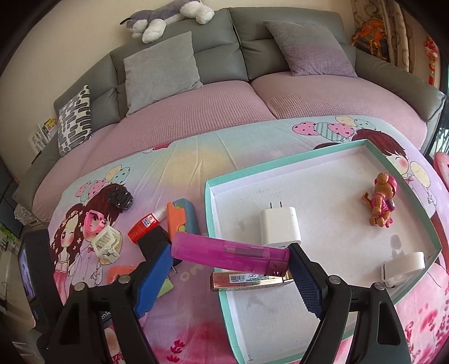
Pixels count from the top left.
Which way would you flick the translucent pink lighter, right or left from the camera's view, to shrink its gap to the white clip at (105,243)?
Left
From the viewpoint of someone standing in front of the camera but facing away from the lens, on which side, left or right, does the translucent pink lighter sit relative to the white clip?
Right
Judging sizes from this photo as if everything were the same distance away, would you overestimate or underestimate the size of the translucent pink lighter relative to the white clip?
Overestimate
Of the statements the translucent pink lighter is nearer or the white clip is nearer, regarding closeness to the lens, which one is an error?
The white clip is nearer
